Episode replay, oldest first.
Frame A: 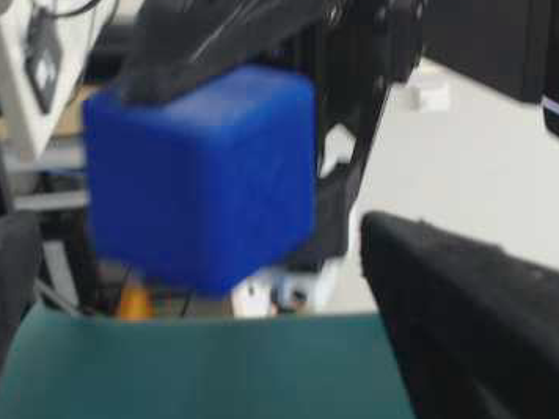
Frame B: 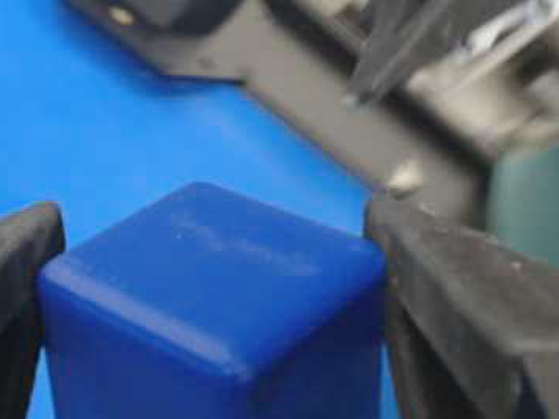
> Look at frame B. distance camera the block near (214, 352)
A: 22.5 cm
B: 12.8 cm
B
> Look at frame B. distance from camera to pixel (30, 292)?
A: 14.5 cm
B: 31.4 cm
A
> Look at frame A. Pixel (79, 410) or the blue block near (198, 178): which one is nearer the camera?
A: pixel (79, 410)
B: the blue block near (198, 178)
B
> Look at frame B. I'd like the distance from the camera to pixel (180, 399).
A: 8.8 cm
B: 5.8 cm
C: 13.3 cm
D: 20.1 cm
C
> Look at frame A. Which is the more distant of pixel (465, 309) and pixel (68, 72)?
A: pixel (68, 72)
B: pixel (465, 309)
A
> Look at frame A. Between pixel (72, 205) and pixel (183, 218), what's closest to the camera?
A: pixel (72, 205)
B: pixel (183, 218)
B
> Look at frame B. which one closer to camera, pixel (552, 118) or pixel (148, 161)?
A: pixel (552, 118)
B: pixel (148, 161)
B
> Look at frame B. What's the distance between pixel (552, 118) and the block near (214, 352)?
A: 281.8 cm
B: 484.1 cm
A
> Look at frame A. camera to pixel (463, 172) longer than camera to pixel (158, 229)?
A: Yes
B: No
A
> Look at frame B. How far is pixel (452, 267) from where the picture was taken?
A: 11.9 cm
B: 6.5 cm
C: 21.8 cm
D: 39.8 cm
A
